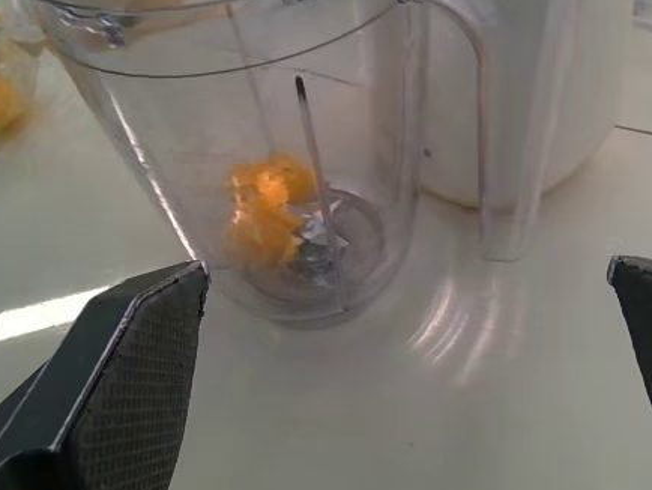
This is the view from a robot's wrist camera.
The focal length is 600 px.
Question: What distance separates the spot at pixel (45, 372) from the camera? (in cm) Roughly is fine.
Answer: 7

Question: What's the distance from my viewpoint to the spot at pixel (62, 362)? (in cm) Roughly is fine.
Answer: 7

Question: I want the one farther from the camera, the spot at pixel (153, 314) or the spot at pixel (48, 17).
Answer: spot at pixel (48, 17)

Question: which one is more distant the spot at pixel (424, 322) or the spot at pixel (123, 451)
Answer: spot at pixel (424, 322)

Question: How far is the spot at pixel (175, 442) from me, looking through this camera? (in cm) Roughly is fine.
Answer: 8

